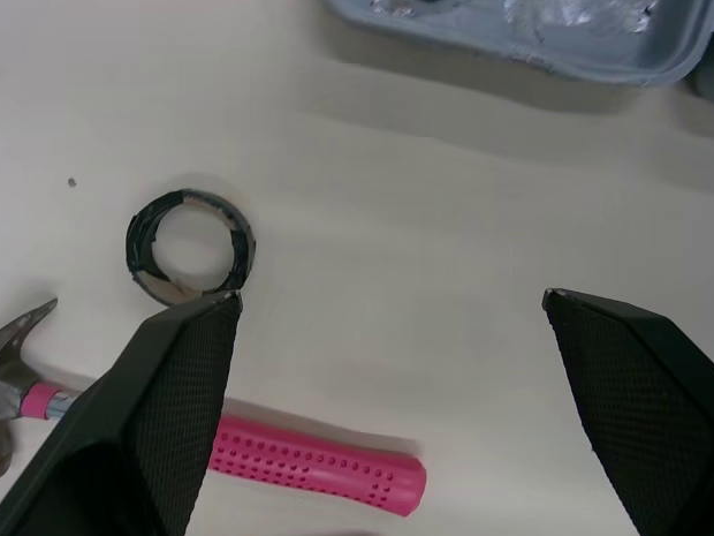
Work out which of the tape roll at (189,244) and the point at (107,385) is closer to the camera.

the point at (107,385)

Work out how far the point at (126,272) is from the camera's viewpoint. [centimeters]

17 centimeters

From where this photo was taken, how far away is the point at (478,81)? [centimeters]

16 centimeters

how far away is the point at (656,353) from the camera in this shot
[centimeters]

7 centimeters

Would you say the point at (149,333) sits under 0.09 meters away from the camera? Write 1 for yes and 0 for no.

1

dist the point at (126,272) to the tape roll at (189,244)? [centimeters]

3 centimeters

